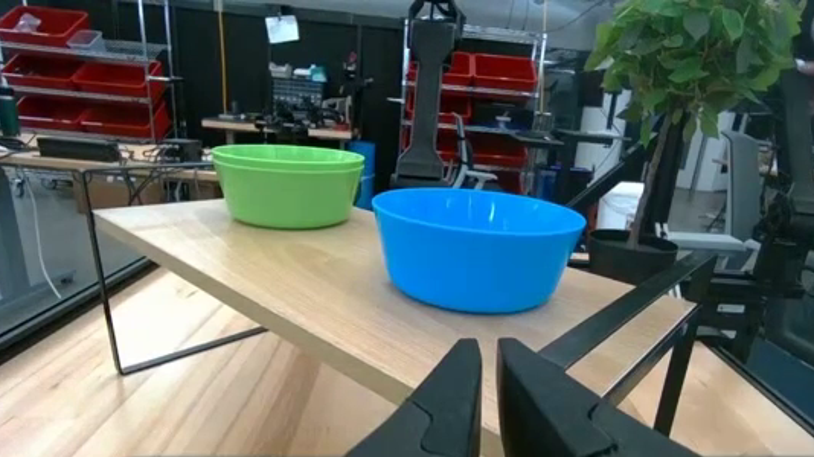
Projected onto the approach axis, the distance from the fingertips to the green bowl located at 278,198 comes to 26.1 centimeters.
The blue bowl located at 477,244 appears at a camera distance of 22.9 centimeters.
Taken left-right from the claw, the green bowl located at 278,198 is located 13.4 centimeters to the left.
